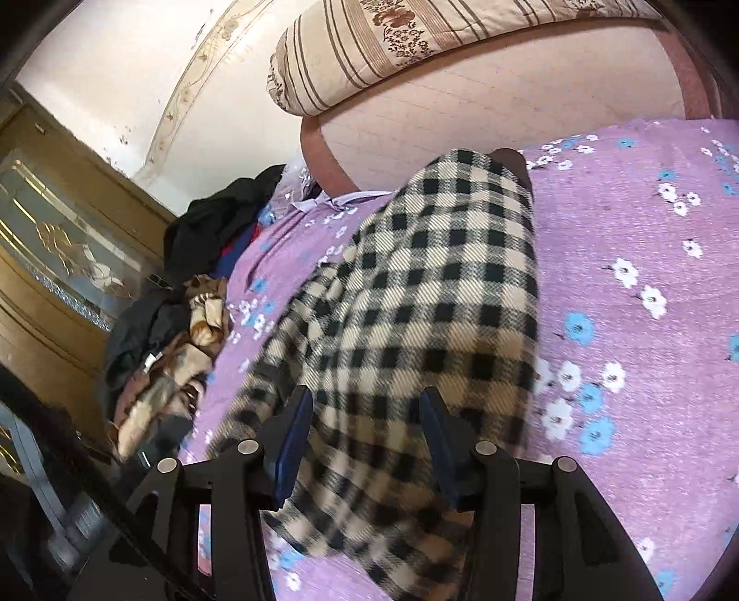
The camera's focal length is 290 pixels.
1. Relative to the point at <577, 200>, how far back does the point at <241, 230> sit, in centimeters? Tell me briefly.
That's about 47.2 centimetres.
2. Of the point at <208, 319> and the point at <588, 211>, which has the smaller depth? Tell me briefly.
The point at <588, 211>, I think.
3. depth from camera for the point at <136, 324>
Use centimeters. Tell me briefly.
That's 43.7 centimetres.
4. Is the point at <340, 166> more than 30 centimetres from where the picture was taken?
Yep
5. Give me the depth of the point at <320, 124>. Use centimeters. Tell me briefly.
Close to 41.9 centimetres.
